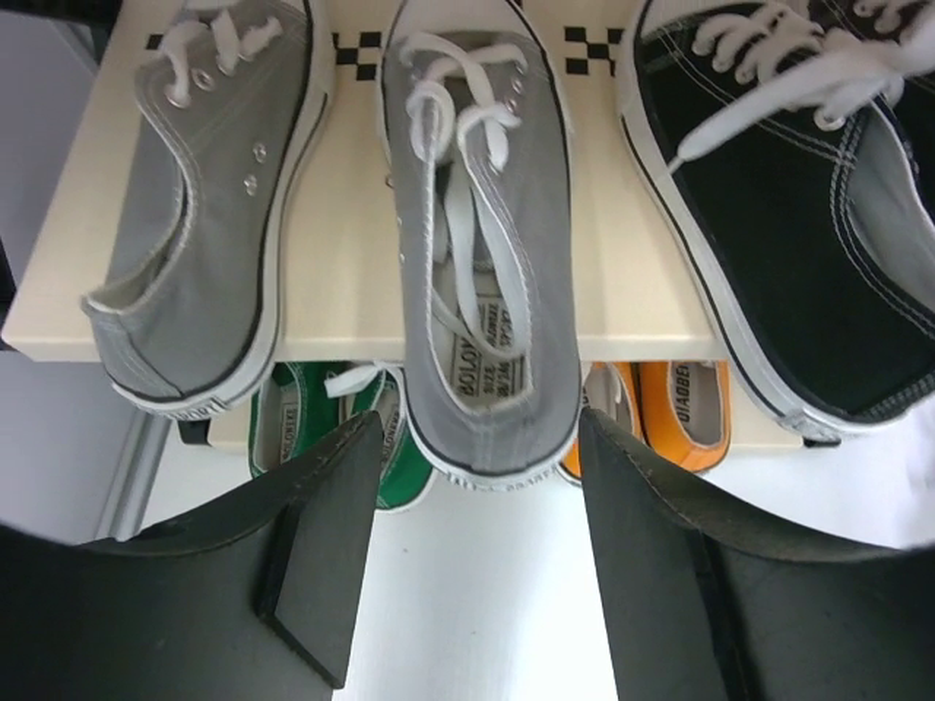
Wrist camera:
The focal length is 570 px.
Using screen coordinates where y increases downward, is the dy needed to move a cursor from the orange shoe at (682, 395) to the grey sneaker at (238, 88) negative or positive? Negative
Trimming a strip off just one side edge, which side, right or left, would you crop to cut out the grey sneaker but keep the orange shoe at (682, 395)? Left
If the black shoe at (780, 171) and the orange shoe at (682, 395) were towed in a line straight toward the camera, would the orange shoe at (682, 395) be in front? No
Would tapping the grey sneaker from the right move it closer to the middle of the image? No
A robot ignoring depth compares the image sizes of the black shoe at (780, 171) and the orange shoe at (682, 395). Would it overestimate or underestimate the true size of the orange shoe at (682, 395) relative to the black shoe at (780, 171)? Underestimate
